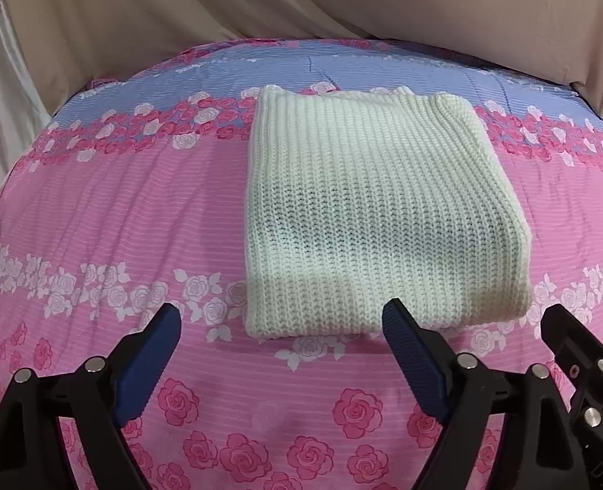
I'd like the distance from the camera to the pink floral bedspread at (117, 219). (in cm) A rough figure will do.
Roughly 28 cm
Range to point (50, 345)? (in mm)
Roughly 196 mm
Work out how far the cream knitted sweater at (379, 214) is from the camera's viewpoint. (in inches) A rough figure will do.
Roughly 8 in
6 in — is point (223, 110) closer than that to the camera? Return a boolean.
False
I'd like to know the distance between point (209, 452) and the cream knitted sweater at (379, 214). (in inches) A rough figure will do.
Roughly 9 in
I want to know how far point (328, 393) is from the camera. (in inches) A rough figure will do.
Roughly 8 in
